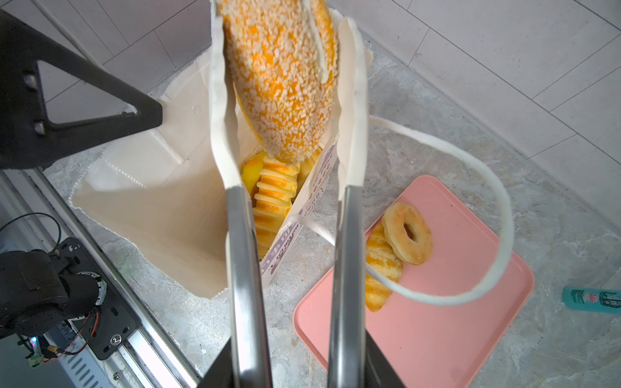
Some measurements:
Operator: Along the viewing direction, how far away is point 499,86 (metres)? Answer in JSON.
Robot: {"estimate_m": 0.435}
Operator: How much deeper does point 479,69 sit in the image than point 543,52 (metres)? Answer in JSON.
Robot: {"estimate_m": 0.073}
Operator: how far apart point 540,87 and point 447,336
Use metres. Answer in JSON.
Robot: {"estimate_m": 0.448}
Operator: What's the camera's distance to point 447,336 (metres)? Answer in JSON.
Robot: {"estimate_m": 0.372}
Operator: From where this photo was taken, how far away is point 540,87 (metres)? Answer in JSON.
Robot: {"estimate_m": 0.396}
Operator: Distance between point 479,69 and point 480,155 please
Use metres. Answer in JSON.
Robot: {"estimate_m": 0.160}
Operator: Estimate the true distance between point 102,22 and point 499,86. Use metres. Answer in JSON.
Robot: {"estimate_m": 0.766}
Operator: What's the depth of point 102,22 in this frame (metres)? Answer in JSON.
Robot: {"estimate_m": 0.403}
